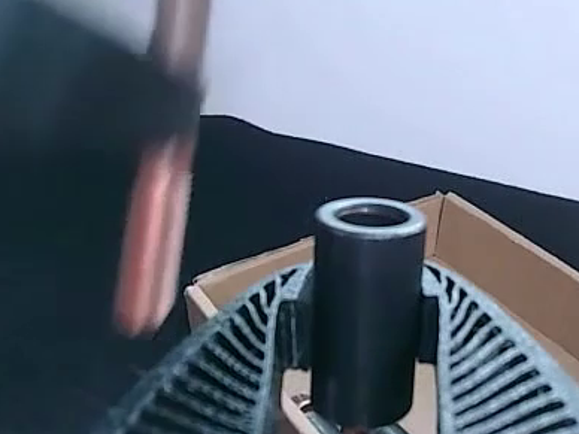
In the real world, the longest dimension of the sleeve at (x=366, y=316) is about 4 centimetres.
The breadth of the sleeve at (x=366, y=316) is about 2 centimetres.
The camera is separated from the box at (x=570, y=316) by 34 centimetres.
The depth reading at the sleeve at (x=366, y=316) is 12 centimetres.
